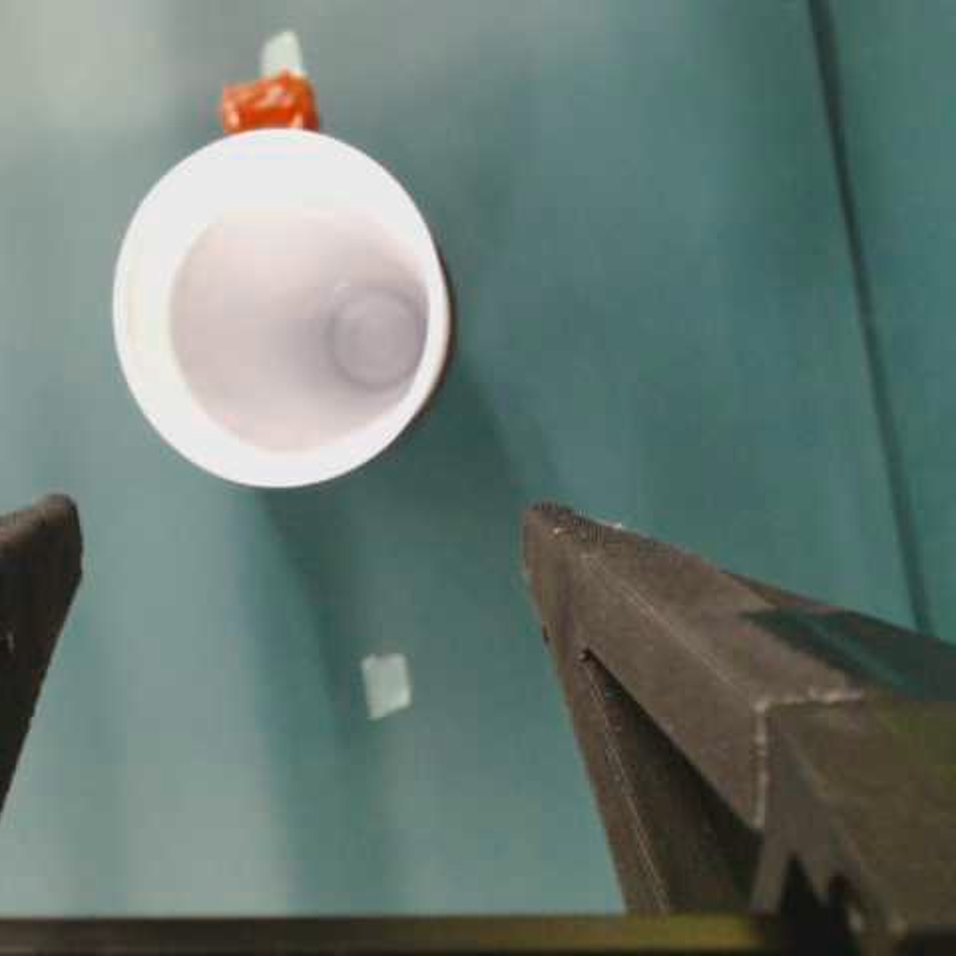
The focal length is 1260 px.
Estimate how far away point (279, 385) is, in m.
0.322
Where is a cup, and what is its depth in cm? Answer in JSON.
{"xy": [285, 309], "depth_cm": 33.0}
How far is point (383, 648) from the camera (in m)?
0.362
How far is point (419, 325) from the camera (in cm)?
34.5
